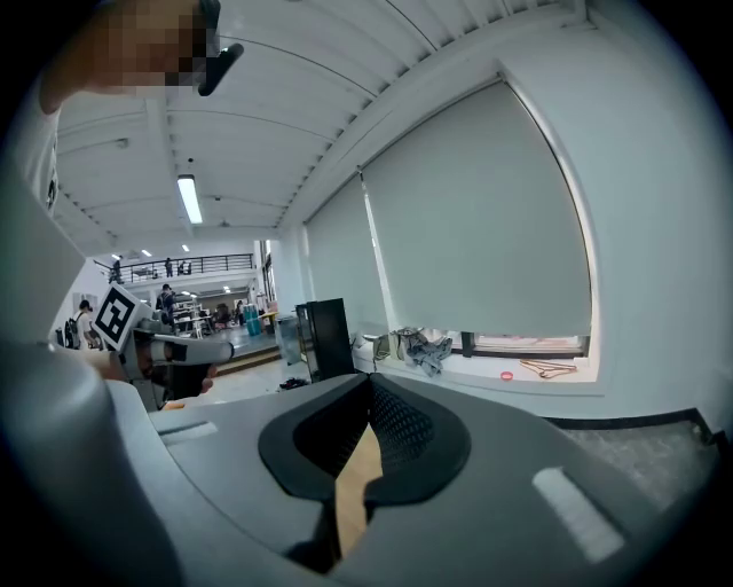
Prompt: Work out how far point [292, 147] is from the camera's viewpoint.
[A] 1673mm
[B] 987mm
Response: [A]

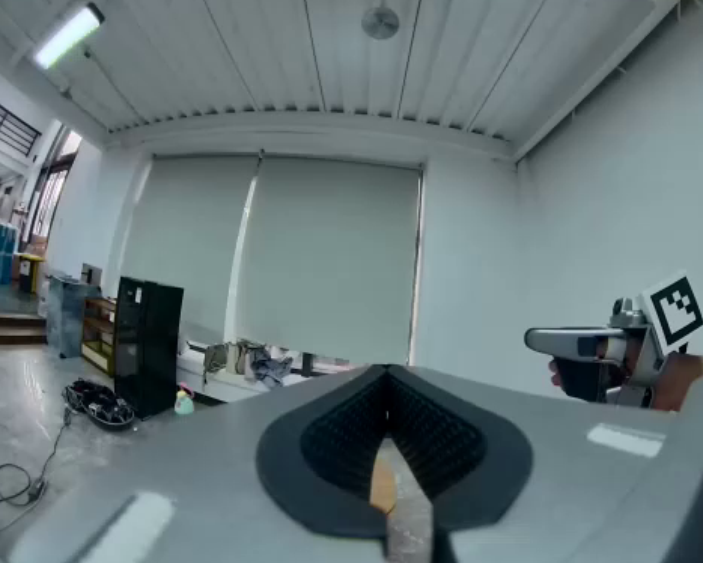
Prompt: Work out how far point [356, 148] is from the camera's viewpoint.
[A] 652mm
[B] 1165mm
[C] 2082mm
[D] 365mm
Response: [C]

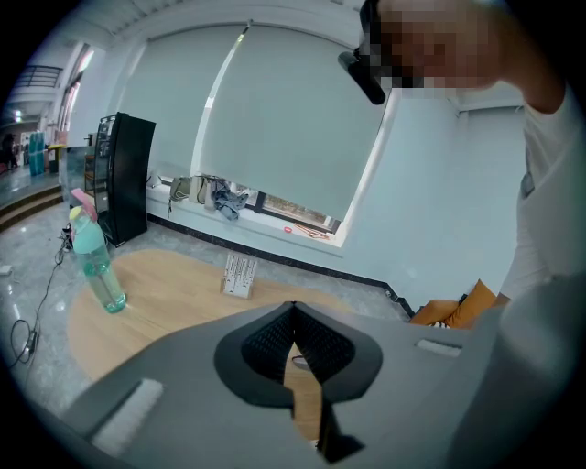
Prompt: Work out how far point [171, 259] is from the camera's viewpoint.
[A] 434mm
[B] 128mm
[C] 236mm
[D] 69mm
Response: [A]

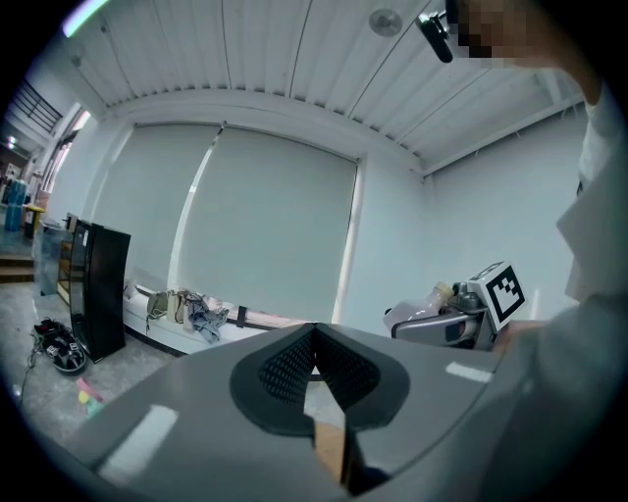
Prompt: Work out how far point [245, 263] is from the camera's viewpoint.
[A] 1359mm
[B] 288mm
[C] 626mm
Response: [A]

